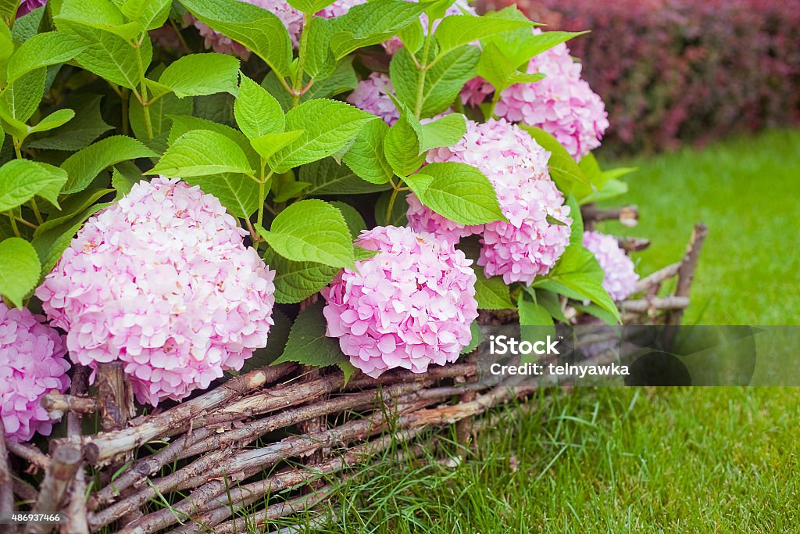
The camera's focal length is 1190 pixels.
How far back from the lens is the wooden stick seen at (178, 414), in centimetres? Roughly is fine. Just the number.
103
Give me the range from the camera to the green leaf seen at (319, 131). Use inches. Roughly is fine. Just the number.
42
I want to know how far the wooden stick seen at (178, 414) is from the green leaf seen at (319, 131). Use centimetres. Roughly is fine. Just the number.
28
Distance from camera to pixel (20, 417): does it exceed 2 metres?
nope
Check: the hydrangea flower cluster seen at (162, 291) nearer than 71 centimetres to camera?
nope
